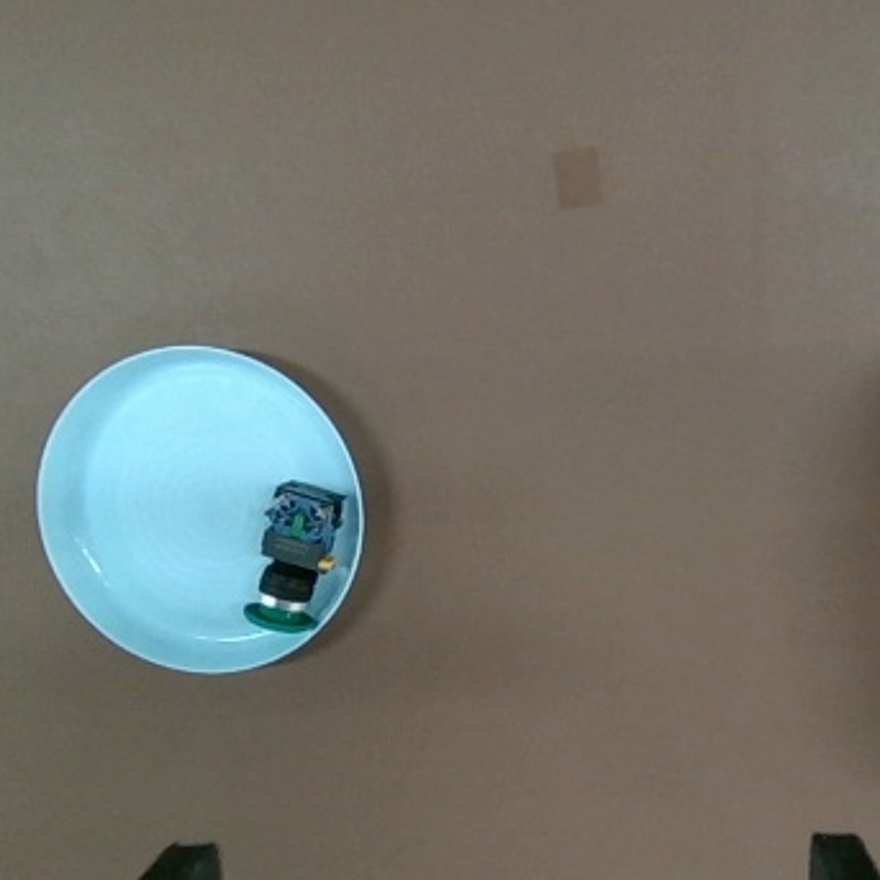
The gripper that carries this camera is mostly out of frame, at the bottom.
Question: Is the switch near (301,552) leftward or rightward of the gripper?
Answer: left

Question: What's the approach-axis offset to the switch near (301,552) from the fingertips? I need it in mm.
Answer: 373

